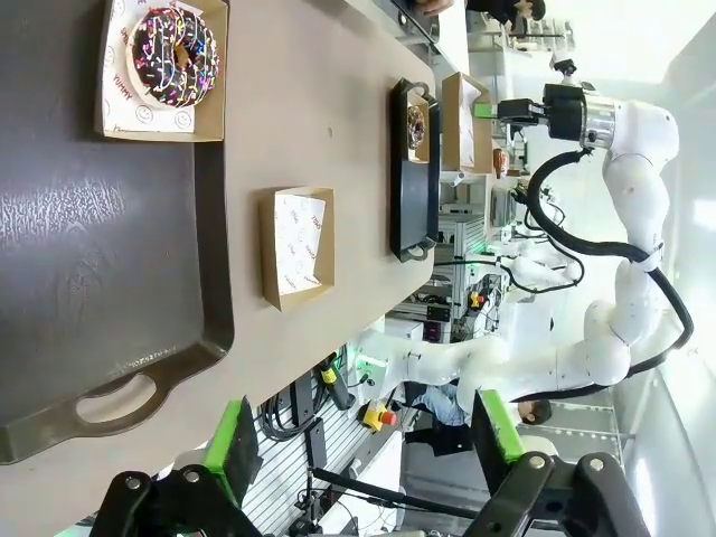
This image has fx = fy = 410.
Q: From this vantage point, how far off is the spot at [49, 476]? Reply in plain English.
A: The camera sees the spot at [49, 476] at a depth of 23.4 cm.
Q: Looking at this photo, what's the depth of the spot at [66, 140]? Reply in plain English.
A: The distance between the lens and the spot at [66, 140] is 23.9 cm.
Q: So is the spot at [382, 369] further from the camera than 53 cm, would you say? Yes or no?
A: yes
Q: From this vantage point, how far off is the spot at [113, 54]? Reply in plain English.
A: The depth at the spot at [113, 54] is 24.1 cm.
